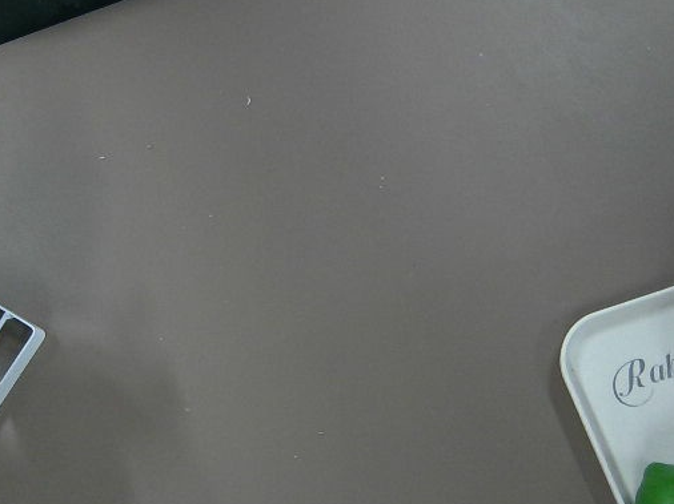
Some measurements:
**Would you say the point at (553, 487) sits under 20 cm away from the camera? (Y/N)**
N

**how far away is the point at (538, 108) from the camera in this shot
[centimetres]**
Its depth is about 46.2 cm.

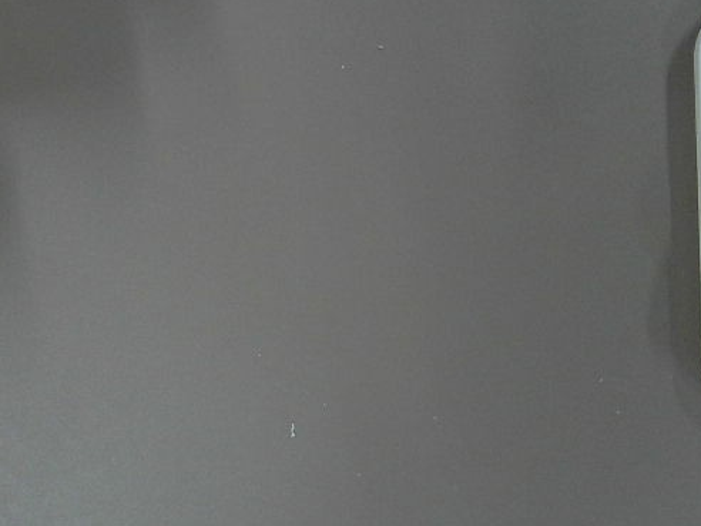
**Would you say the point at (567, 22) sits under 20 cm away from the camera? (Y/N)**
N

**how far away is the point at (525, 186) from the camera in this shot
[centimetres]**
Its depth is about 35.0 cm.

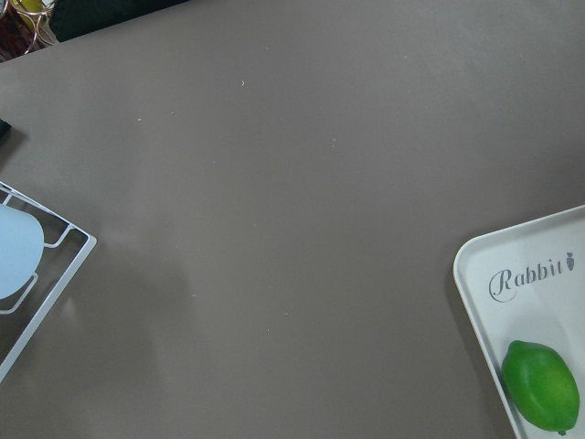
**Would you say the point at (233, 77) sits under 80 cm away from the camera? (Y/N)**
Y

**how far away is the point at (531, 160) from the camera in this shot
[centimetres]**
Its depth is about 42.5 cm.

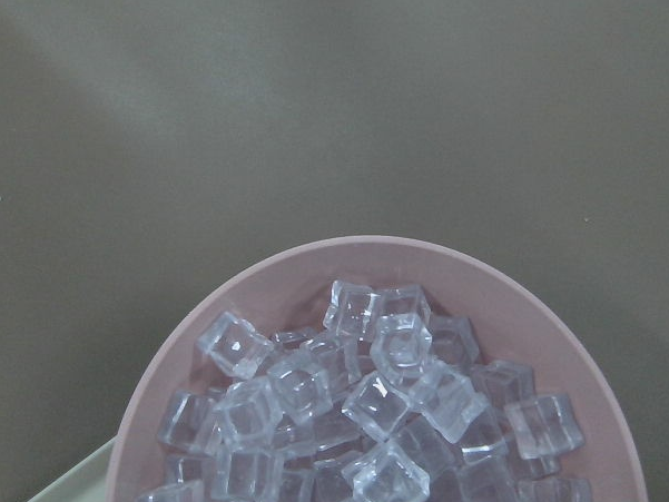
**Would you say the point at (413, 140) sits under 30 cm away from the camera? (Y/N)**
N

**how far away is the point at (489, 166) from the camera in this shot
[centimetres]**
Its depth is about 36.9 cm.

